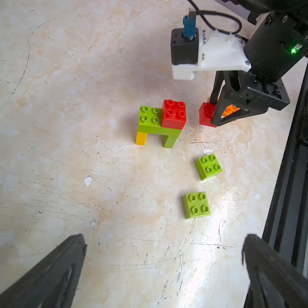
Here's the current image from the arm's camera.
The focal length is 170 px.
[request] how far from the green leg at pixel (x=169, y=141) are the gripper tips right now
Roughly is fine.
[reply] Around 0.20m.
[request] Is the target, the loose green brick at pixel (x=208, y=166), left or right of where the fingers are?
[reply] Right.
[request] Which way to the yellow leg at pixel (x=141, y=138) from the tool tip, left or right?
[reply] Left.
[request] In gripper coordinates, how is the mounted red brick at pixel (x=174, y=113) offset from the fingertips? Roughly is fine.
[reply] 0.02m to the right / 0.02m up / 0.17m forward.
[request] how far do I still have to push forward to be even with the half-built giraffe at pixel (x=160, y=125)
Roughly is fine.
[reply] Around 0.17m.
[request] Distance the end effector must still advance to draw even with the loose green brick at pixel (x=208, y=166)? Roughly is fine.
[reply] Around 0.17m.
